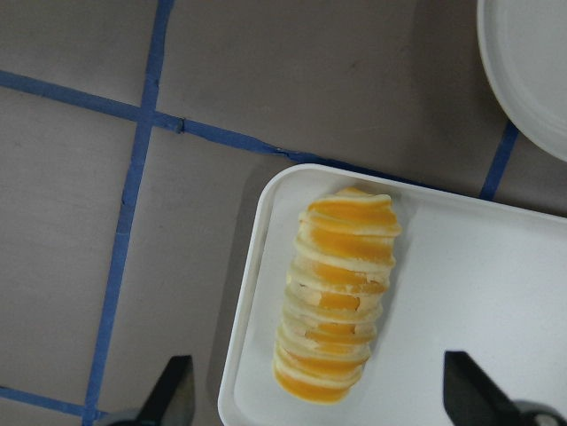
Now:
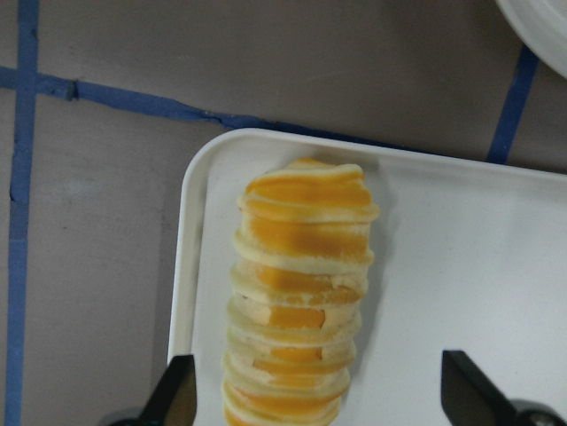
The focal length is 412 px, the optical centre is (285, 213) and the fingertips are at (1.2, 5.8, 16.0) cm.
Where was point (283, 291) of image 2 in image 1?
[333, 282]
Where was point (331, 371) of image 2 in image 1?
[360, 343]
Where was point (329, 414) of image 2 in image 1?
[354, 376]
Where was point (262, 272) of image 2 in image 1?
[318, 267]
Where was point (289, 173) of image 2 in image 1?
[342, 199]
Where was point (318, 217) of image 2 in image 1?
[361, 231]
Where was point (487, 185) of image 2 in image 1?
[479, 214]
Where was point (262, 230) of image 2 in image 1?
[320, 237]
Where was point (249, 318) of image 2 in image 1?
[304, 300]
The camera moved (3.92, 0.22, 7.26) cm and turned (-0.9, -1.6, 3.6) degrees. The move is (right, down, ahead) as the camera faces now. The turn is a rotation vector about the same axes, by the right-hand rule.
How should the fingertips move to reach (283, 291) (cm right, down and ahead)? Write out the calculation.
In image 1: (333, 282)
Lens distortion: small
Corrected for the turn = (333, 282) rotated by (0.9, 1.6, -3.6) degrees = (349, 272)
Disparity in x = 349 - 283 = 66 px
Pixels from centre = 349 - 285 = 64 px
Depth = (focal length * move right - pixels from centre * move ahead) / disparity = (412 * 3.92 - 64 * 7.26) / 66 = (1615.04 - 464.64) / 66 = 1150.4 / 66 = 17.4 cm
Right of the camera = (x - centre x) * depth / focal length = (283 - 285) * 17.4 / 412 = -0.1 cm
Down from the camera = (y - centre y) * depth / focal length = (291 - 213) * 17.4 / 412 = 3.3 cm
Offset = (right, down, depth) - fingertips = (-0.1, 3.3, 17.4) - (1.2, 5.8, 16.0) = (-1.3, -2.5, 1.4) cm
Between the fingers? no
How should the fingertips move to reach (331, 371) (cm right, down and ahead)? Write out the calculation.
In image 1: (360, 343)
Lens distortion: small
Corrected for the turn = (360, 343) rotated by (0.9, 1.6, -3.6) degrees = (379, 331)
Disparity in x = 379 - 331 = 48 px
Pixels from centre = 379 - 285 = 94 px
Depth = (focal length * move right - pixels from centre * move ahead) / disparity = (412 * 3.92 - 94 * 7.26) / 48 = (1615.04 - 682.44) / 48 = 932.6 / 48 = 19.4 cm
Right of the camera = (x - centre x) * depth / focal length = (331 - 285) * 19.4 / 412 = 2.2 cm
Down from the camera = (y - centre y) * depth / focal length = (371 - 213) * 19.4 / 412 = 7.4 cm
Offset = (right, down, depth) - fingertips = (2.2, 7.4, 19.4) - (1.2, 5.8, 16.0) = (1.0, 1.6, 3.4) cm
Between the fingers? no
